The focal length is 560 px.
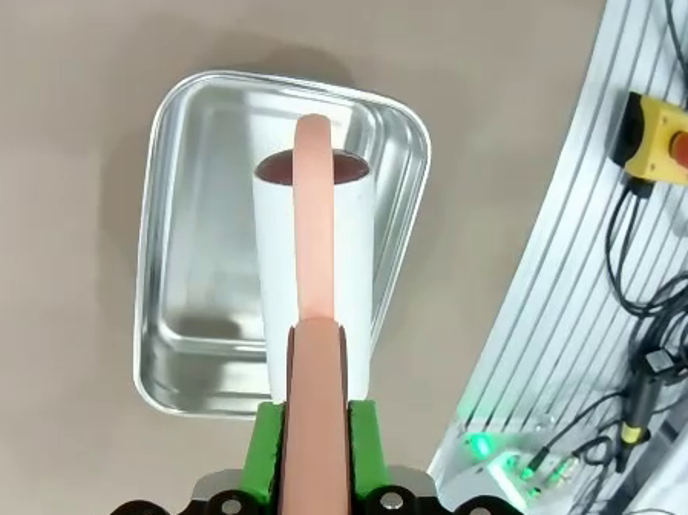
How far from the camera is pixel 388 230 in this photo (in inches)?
11.25

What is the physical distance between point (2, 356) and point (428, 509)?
30.6cm

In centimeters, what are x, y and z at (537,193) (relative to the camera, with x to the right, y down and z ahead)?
(12.5, -4.2, 34.6)

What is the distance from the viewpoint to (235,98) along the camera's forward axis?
10.71 inches

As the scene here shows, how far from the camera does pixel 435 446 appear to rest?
0.434m

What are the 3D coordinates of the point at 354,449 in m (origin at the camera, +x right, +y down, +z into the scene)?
(0.003, 0.044, 0.122)

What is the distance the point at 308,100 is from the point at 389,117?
44 millimetres

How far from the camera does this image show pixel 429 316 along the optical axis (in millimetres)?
369

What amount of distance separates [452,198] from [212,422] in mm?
219

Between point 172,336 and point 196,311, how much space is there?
0.022 m

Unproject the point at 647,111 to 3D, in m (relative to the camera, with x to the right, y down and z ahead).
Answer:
(0.294, -0.143, 0.472)

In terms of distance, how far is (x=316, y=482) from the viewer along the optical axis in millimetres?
110

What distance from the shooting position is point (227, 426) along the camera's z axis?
37.1cm

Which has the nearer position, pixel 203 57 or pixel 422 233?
pixel 203 57

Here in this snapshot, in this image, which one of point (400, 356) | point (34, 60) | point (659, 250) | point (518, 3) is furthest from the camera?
point (659, 250)

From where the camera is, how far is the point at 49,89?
24.5cm

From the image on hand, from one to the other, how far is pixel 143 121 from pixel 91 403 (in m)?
0.191

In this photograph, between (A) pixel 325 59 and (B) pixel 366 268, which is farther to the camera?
(A) pixel 325 59

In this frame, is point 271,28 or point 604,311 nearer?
point 271,28

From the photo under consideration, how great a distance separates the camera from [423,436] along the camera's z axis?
16.67 inches

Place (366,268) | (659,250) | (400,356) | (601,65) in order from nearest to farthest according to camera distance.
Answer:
(366,268) < (400,356) < (601,65) < (659,250)

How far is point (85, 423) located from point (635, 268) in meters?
0.595

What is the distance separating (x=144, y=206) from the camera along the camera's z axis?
0.230 metres
